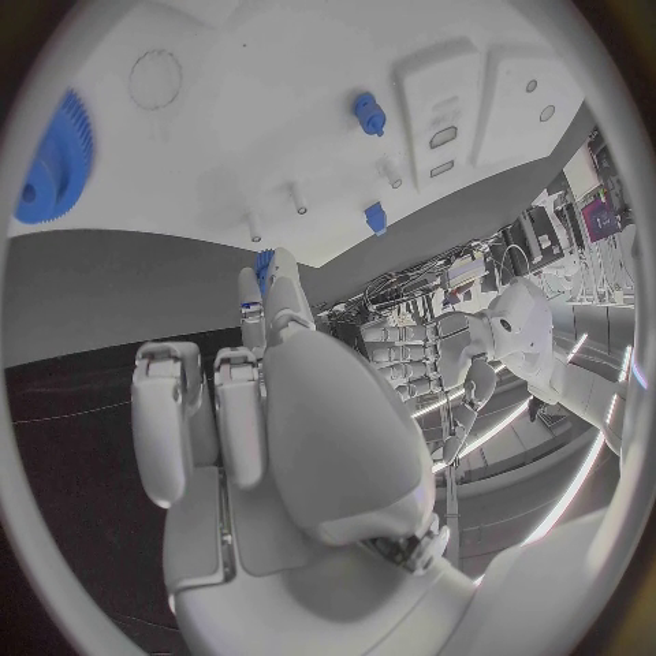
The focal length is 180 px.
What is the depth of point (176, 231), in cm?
10.1
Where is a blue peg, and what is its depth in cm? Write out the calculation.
Location: (376, 217)
Edges: (370, 207), (383, 232)
Span in the image = √((383 − 370)² + (232 − 207)²) = 28 px
Actual span ≈ 2.5 cm
Depth = focal length × actual span / span in the image = 180 × 2.5 / 28 = 16.1 cm
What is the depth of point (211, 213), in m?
0.106
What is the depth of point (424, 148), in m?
0.097
